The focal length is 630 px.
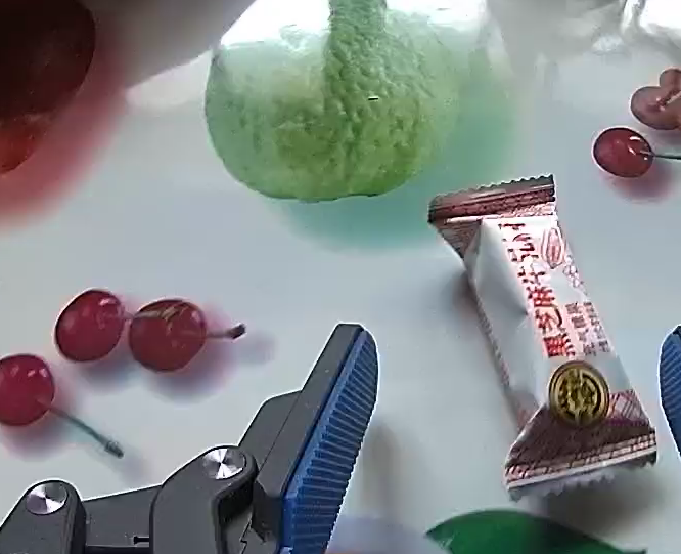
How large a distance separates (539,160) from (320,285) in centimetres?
6.9

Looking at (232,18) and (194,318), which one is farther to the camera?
(232,18)

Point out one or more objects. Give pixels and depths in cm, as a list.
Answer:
- white bar [549,333]: 12.2 cm

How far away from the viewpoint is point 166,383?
140 mm

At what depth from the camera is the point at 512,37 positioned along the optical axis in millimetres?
185

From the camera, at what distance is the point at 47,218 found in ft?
0.52

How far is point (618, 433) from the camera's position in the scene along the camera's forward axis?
117 mm

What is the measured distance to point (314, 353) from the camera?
5.59 inches

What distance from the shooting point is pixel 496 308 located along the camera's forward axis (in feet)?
0.44

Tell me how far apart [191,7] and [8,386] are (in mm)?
130

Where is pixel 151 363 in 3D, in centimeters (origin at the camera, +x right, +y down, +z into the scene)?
(-4.5, 2.1, 14.2)

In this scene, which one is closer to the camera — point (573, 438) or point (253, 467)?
point (253, 467)

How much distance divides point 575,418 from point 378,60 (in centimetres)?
11.8

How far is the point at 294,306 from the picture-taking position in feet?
0.48

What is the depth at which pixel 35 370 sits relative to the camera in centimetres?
14.1

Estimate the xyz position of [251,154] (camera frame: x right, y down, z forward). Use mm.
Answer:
(-25, -32, 166)

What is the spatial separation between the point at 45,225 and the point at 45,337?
3.1 cm

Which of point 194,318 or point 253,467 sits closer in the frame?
point 253,467
